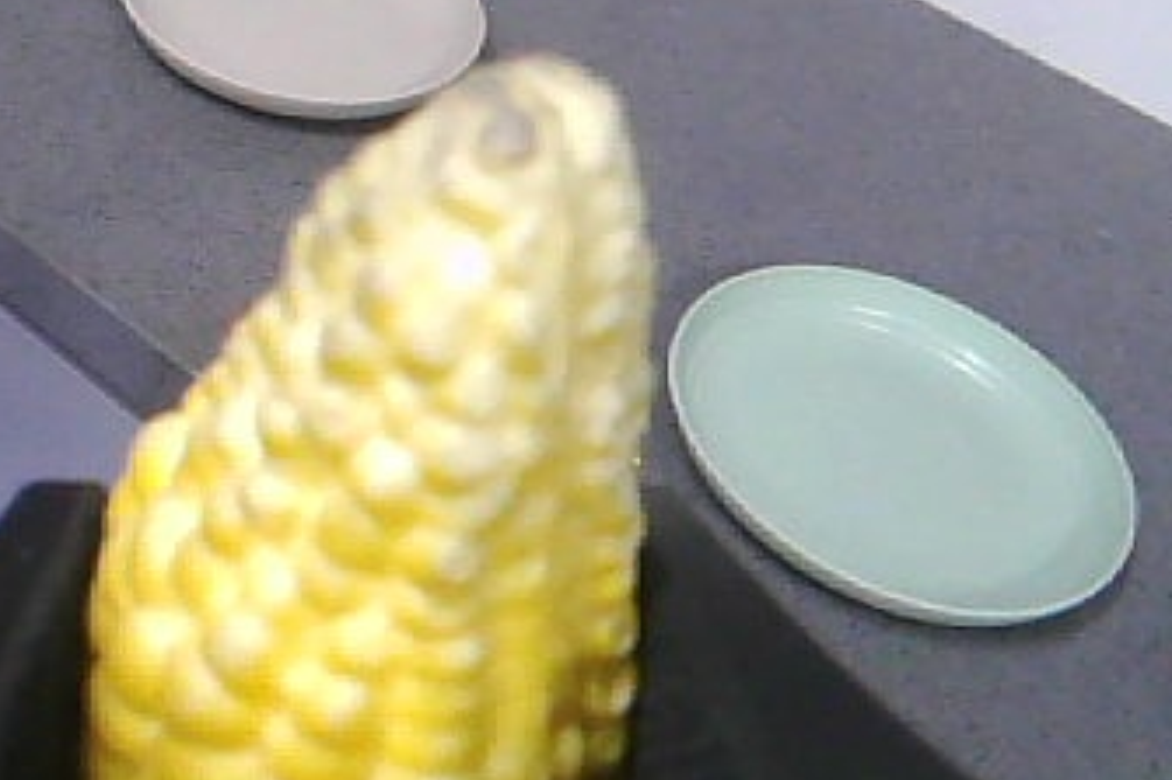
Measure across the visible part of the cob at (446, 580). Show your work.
Real size ≈ 3.3 cm
Opposite edges: (102, 546), (635, 599)
Size in the image = √((635 − 102)² + (599 − 546)²) = 536 px
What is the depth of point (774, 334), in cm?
79.6
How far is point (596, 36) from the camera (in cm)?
99.9
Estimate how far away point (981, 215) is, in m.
0.925
